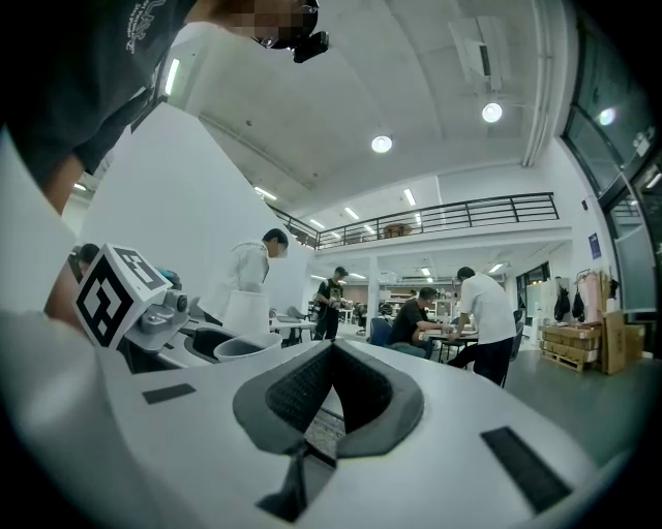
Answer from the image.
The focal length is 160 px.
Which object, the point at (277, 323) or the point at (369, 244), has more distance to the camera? the point at (369, 244)
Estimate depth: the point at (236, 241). 7.5 feet
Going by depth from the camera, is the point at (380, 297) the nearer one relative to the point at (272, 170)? yep
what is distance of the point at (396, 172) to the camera 14.5 feet
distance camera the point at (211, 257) 6.4 feet
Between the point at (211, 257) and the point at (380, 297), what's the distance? 12.6 feet
